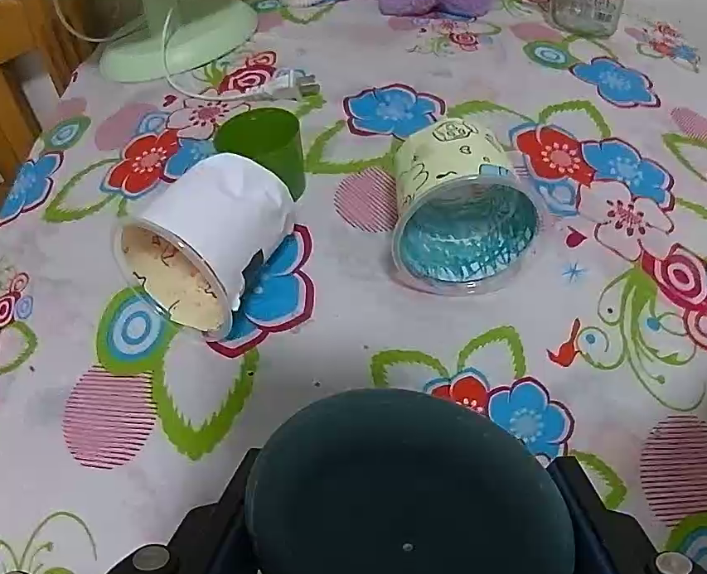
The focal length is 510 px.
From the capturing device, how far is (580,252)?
27.8 centimetres

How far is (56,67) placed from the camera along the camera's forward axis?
1.696ft

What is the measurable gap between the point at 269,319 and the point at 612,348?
17.9 cm

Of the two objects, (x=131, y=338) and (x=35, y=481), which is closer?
(x=35, y=481)

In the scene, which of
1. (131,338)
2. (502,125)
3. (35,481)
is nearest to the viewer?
(35,481)

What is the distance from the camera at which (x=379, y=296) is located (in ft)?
0.88

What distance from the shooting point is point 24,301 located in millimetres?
281

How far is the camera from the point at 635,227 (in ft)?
0.95

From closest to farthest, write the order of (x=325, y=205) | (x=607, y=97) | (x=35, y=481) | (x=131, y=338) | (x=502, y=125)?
(x=35, y=481) → (x=131, y=338) → (x=325, y=205) → (x=502, y=125) → (x=607, y=97)

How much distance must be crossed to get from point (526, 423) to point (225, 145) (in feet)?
0.73

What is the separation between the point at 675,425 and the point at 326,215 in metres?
0.23

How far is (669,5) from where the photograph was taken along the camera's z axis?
0.55m

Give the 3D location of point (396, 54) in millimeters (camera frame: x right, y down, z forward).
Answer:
(34, -210, 425)

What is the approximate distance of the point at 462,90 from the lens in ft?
1.26

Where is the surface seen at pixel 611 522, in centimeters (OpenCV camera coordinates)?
(4.8, 4.5, 8.0)

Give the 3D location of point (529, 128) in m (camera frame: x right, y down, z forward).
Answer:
(0.127, -0.119, 0.349)

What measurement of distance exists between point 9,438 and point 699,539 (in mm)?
358

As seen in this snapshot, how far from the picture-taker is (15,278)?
0.970 ft

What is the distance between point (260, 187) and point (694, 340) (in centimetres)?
24.7

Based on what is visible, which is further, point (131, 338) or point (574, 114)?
point (574, 114)

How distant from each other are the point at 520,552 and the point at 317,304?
20.0cm

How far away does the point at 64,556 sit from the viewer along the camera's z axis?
0.626 feet

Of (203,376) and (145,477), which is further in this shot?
(203,376)
